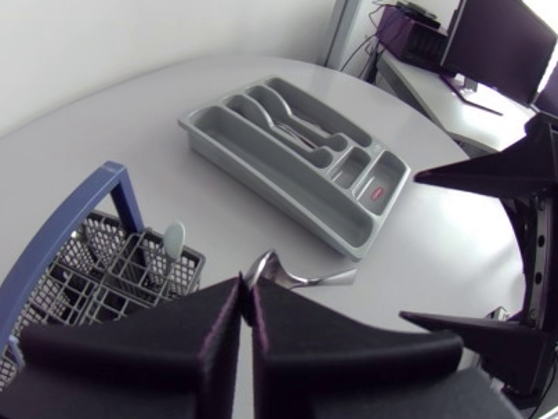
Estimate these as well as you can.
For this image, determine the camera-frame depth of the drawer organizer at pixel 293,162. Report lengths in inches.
19.6
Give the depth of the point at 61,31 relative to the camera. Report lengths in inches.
16.5
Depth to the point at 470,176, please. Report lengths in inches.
4.9
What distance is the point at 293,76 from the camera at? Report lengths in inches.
31.1
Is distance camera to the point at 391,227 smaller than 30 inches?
yes
